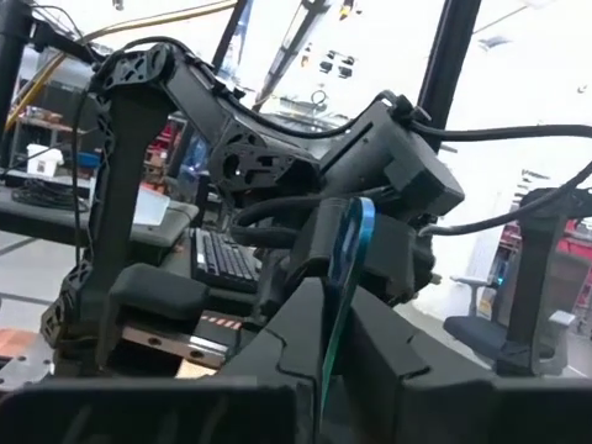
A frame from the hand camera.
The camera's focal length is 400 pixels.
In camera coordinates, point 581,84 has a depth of 326 cm.
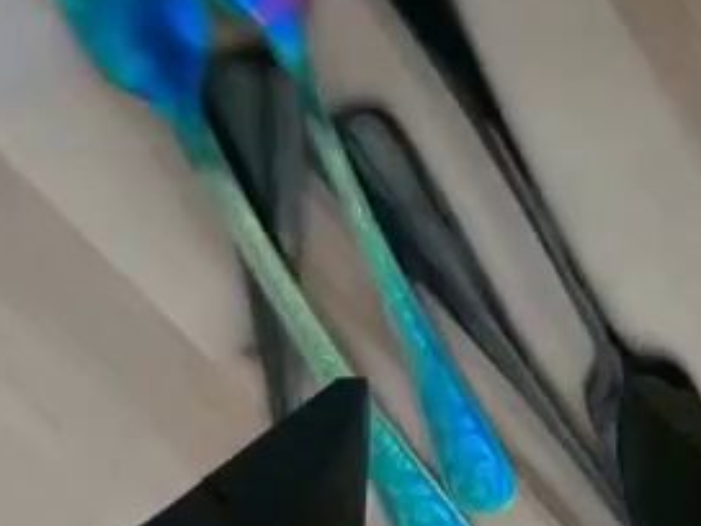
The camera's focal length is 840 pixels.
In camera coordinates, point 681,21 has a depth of 15 cm.
